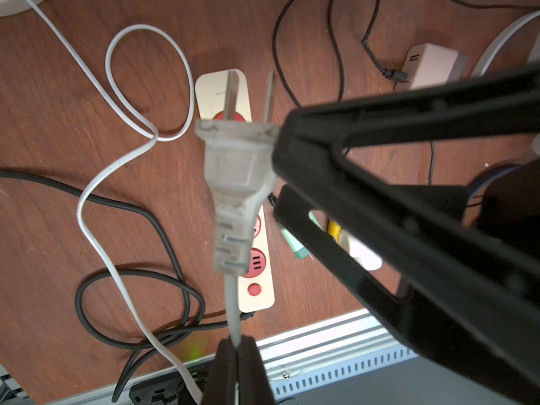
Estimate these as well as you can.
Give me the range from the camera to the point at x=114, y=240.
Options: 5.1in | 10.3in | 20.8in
10.3in
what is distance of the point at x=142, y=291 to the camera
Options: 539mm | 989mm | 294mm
294mm
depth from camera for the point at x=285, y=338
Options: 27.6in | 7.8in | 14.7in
14.7in
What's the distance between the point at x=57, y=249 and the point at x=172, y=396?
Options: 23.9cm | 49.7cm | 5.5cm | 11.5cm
23.9cm
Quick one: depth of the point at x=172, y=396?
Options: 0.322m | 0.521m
0.322m
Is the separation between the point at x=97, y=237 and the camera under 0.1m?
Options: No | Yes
No
